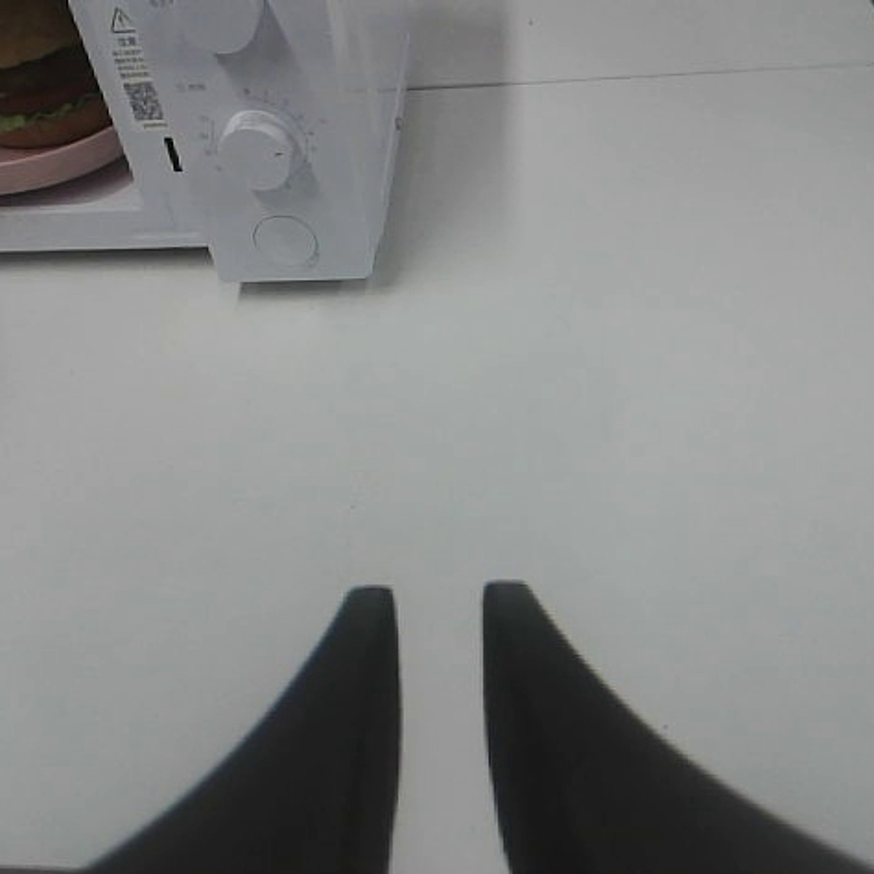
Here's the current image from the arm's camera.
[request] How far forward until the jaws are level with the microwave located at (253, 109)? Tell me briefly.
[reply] Looks like 0.379 meters.
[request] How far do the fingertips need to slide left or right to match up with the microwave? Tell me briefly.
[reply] 0.076 meters to the left or so.
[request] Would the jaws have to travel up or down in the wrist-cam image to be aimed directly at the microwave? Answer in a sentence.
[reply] Nudge it up.
